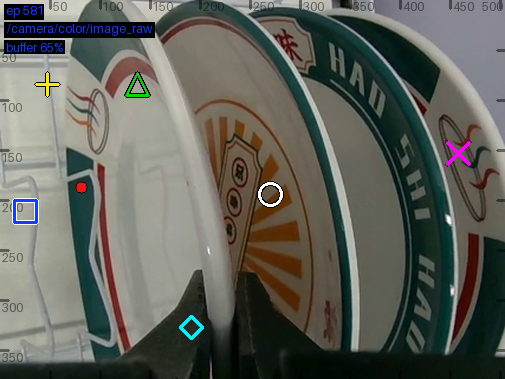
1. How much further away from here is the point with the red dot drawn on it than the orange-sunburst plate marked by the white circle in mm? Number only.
89
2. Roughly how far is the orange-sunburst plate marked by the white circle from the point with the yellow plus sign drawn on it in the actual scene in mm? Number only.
190
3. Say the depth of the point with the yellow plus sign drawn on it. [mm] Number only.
281
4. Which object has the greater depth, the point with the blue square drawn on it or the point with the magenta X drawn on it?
point with the blue square drawn on it
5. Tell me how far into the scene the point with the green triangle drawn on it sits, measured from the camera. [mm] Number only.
180
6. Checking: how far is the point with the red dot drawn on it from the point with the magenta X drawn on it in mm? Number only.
187
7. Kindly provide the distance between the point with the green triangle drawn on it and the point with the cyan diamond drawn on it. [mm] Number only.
115
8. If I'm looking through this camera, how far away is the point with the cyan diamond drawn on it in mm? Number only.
94
